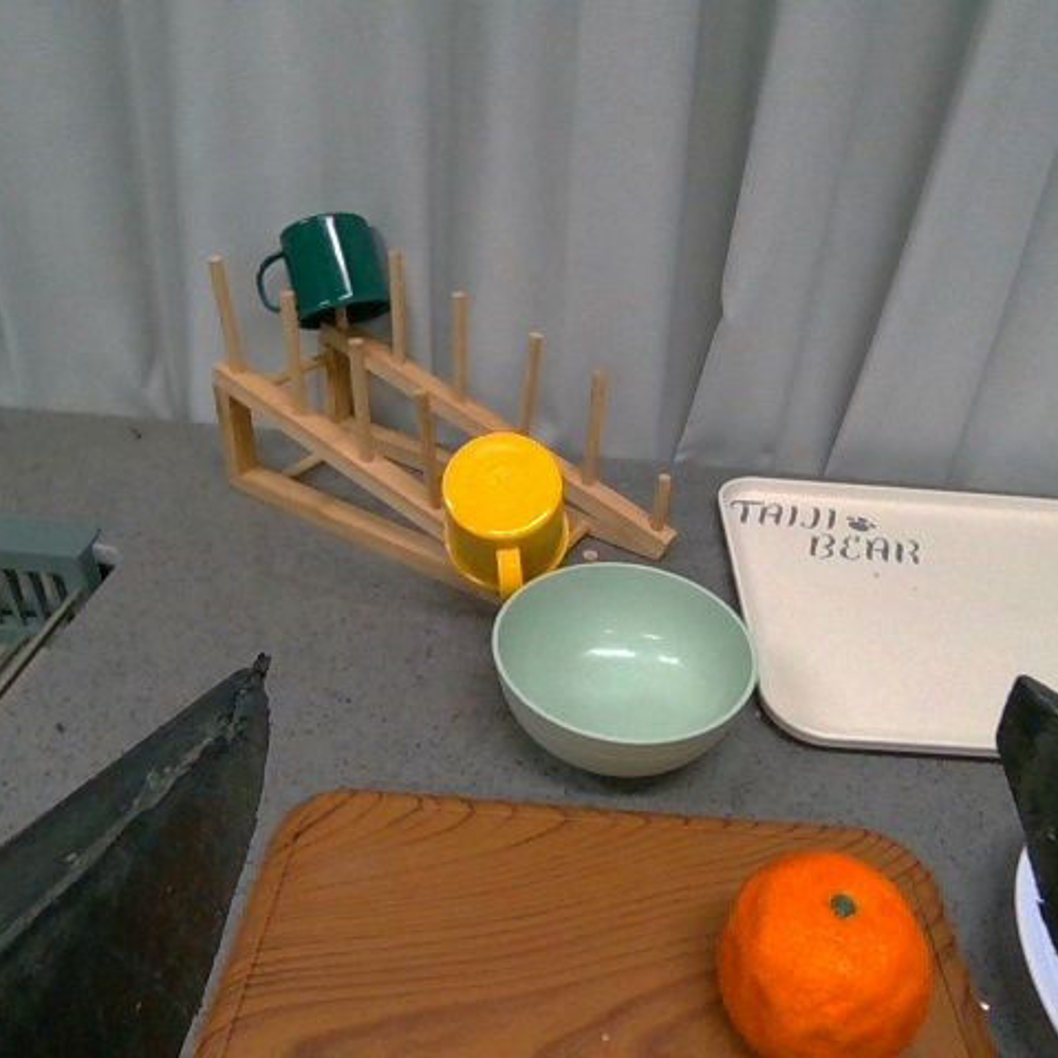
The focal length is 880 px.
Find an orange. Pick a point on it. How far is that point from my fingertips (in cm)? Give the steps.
Where the fingertips would meet: pixel (634, 702), depth ≈ 10.2 cm
Orange: pixel (823, 946), depth ≈ 29.8 cm
Ahead = object depth − fingertip depth = 29.8 − 10.2 = 19.6 cm
Right of the fingertips ≈ 8.4 cm
Down from the fingertips ≈ 11.9 cm
Total distance = √(ahead² + right² + down²) = √(19.6² + 8.4² + 11.9²) = 24.4 cm
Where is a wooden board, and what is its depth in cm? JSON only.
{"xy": [411, 924], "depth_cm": 36.9}
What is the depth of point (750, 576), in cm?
61.3
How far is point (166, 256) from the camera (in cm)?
68.8
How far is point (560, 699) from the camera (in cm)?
48.3
